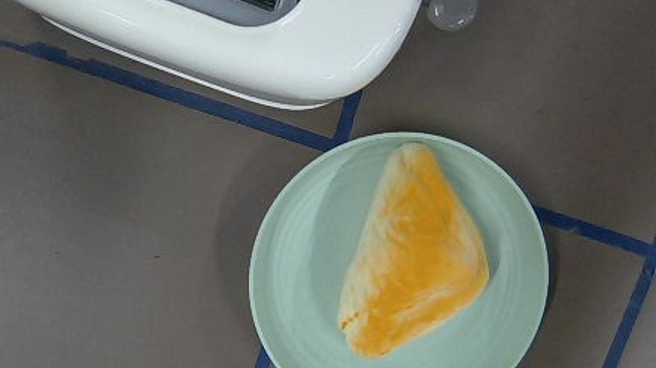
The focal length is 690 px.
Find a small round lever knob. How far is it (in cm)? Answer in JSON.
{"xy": [453, 2], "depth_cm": 32.2}
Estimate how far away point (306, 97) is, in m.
0.32
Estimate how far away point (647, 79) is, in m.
0.46
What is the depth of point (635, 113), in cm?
46.7
